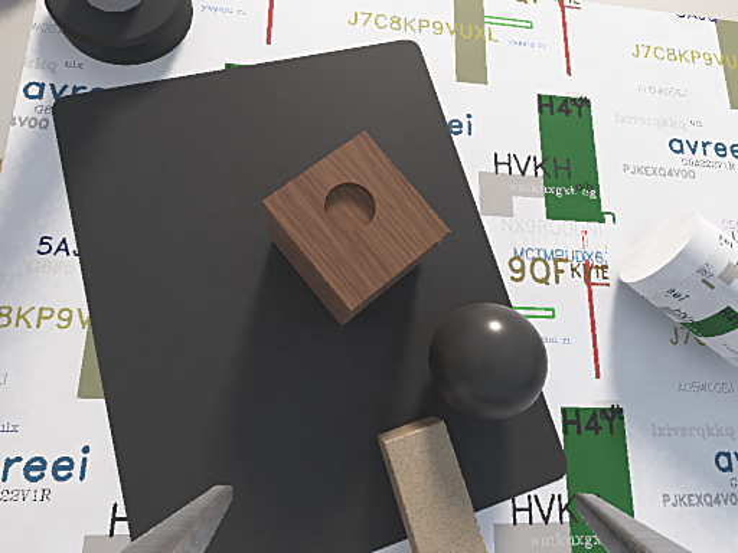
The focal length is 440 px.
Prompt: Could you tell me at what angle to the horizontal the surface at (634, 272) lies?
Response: roughly 90 deg

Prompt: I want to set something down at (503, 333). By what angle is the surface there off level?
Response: roughly 24 deg

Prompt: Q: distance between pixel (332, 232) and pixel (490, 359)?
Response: roughly 10 cm

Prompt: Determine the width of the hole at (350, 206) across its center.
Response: roughly 3 cm

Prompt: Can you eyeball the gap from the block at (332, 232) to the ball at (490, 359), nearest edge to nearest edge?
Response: roughly 4 cm

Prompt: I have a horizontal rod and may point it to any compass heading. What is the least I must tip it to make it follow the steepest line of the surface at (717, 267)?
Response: roughly 16 deg

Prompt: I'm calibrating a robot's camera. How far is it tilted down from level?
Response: roughly 76 deg

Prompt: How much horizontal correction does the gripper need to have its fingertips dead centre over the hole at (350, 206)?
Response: roughly 12 cm

